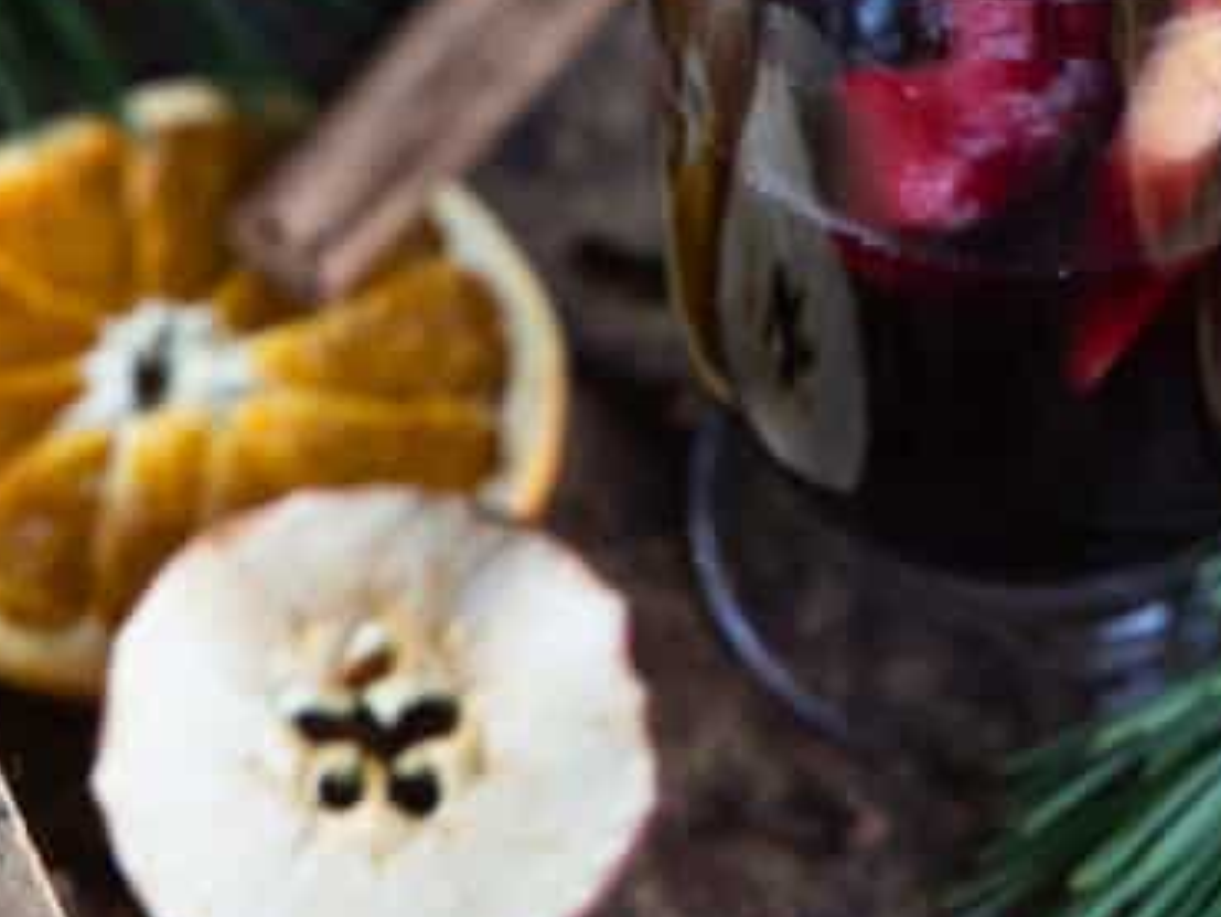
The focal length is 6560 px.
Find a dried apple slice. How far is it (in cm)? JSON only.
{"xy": [375, 753], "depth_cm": 59.9}
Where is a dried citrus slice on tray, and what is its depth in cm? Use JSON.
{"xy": [160, 369], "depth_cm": 63.0}
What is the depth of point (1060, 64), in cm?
55.0
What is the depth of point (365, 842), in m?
0.59
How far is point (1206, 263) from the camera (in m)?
0.57
